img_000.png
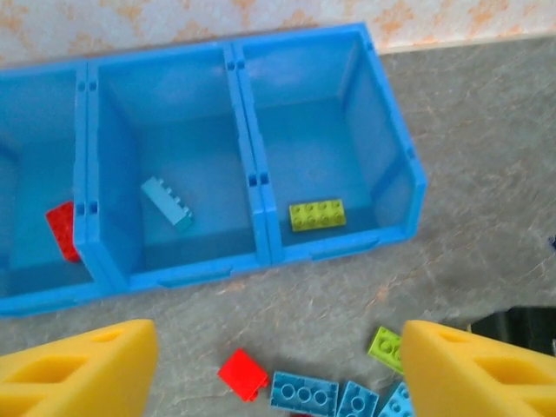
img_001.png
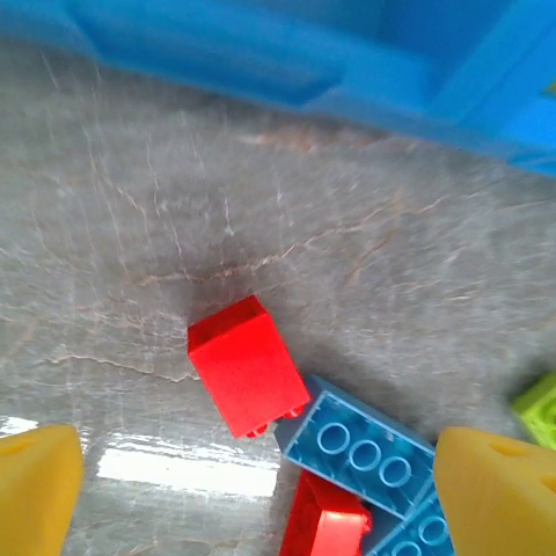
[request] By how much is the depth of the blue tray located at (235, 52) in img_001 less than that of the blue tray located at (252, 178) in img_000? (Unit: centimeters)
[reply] 18.9 cm
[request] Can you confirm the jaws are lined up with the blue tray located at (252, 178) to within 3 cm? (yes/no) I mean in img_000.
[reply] no
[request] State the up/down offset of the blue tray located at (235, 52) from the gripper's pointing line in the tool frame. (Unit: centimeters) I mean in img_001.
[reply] up: 7.4 cm
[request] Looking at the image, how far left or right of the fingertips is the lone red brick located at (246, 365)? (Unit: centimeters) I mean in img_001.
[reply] left: 0.4 cm
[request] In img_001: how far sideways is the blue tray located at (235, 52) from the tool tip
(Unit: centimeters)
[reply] left: 0.7 cm
